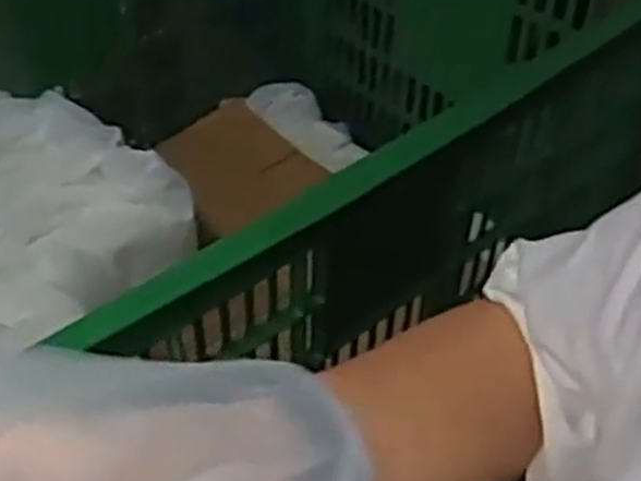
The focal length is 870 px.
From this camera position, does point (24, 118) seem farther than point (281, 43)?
No

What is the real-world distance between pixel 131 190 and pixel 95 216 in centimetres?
3.9

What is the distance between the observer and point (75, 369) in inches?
11.55

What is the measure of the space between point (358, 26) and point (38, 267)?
47.8cm

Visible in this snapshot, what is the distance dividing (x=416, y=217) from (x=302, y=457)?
12.32 inches

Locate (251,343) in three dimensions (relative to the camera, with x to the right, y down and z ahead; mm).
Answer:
(-46, 64, 550)

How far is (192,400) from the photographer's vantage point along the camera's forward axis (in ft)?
0.97

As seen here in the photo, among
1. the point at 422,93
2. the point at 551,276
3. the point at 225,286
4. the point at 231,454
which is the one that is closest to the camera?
the point at 231,454

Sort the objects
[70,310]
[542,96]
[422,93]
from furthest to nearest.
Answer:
[422,93]
[70,310]
[542,96]

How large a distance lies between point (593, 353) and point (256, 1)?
71.1cm

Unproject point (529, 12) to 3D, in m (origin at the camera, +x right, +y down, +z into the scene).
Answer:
(0.184, -0.209, 0.829)

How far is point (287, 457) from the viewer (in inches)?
11.39

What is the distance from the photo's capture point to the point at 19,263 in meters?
0.69

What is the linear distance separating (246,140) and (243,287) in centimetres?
48.1

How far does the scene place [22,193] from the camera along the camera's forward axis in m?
0.74

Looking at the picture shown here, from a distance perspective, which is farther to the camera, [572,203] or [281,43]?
[281,43]

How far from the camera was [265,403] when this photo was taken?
0.993ft

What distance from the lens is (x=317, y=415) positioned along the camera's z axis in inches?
12.06

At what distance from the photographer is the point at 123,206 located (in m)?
0.72

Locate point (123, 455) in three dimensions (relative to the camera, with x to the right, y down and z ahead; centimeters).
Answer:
(-6.1, 6.6, 26.2)

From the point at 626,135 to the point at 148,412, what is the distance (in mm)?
571

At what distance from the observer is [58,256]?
0.69 meters

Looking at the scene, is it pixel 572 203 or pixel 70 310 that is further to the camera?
pixel 572 203
